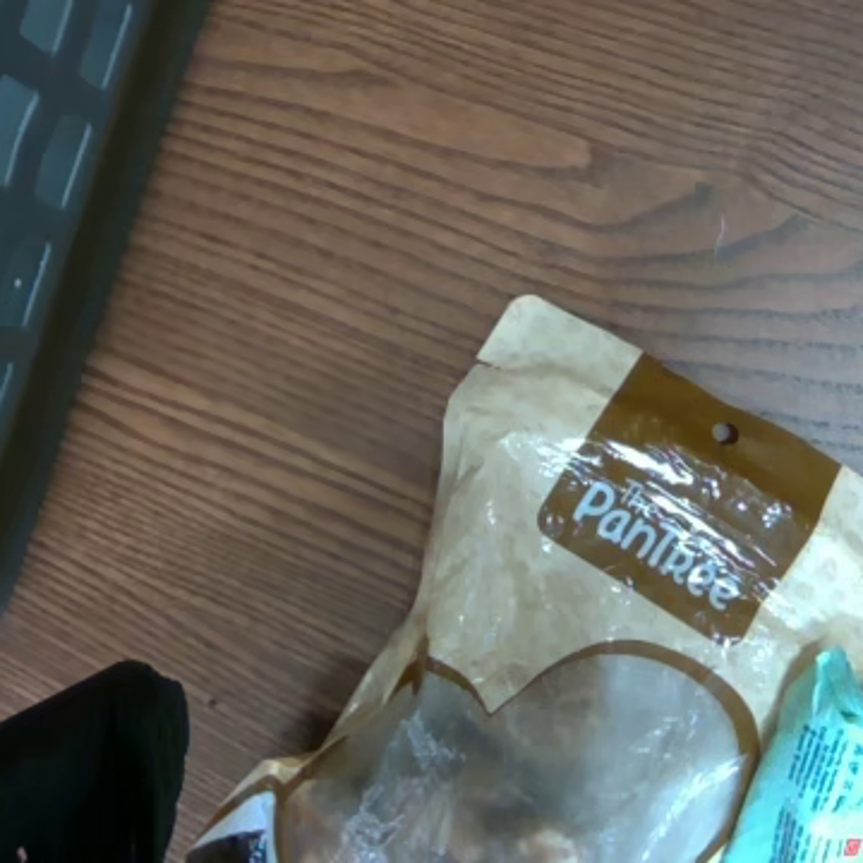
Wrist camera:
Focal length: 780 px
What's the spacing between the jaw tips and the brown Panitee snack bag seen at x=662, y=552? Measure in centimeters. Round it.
~13 cm.
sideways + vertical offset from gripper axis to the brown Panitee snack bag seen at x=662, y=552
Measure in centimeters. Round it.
Right 3 cm / down 6 cm.
